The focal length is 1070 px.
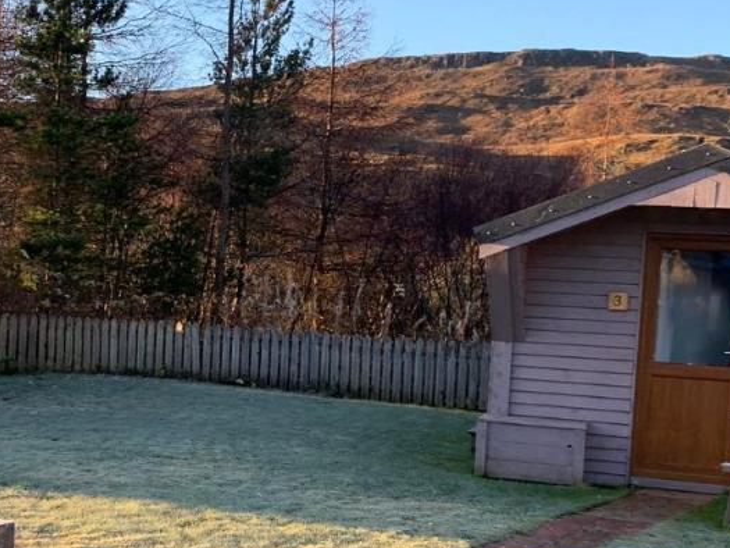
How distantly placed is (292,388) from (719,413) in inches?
358

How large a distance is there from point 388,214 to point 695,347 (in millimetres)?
16895

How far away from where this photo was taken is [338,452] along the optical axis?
11785mm

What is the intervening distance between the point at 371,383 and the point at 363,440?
200 inches

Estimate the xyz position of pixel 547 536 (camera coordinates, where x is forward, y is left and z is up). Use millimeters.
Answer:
(8032, -1327, -1939)

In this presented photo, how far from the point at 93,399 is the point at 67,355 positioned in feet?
13.1

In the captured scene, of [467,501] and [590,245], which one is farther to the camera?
[590,245]

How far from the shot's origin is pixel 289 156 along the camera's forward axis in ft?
84.1

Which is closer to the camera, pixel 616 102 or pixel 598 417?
pixel 598 417

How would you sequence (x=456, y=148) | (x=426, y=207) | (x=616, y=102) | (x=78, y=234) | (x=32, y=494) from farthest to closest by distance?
(x=616, y=102) → (x=456, y=148) → (x=426, y=207) → (x=78, y=234) → (x=32, y=494)

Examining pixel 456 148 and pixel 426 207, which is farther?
pixel 456 148

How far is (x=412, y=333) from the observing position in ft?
77.1

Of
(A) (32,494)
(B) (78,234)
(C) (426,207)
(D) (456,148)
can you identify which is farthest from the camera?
(D) (456,148)

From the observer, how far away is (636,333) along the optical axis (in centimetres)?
1083

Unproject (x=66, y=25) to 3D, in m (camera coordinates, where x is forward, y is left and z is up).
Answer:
(23.81, 6.71, 5.57)

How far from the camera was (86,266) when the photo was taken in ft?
76.5

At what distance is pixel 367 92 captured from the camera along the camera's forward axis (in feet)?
88.9

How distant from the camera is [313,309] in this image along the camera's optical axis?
24.3 meters

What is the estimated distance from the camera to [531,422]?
10.7 meters

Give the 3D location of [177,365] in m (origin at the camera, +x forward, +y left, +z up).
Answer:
(19.22, 3.42, -1.66)

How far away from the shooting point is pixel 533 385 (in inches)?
436

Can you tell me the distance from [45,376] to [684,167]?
12259mm

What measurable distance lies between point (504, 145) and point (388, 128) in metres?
38.7
